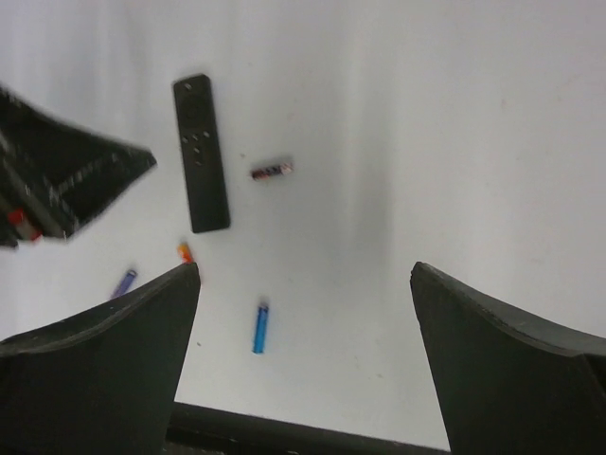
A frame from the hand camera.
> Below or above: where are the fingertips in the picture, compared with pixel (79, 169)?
In the picture, the fingertips are below pixel (79, 169).
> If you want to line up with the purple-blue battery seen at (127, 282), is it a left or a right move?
Going by the photo, left.
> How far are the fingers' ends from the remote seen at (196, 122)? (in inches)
10.0 in.
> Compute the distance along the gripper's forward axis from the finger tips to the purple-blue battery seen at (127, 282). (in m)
0.115 m in the pointing direction.
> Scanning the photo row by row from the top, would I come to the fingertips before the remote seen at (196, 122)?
No.
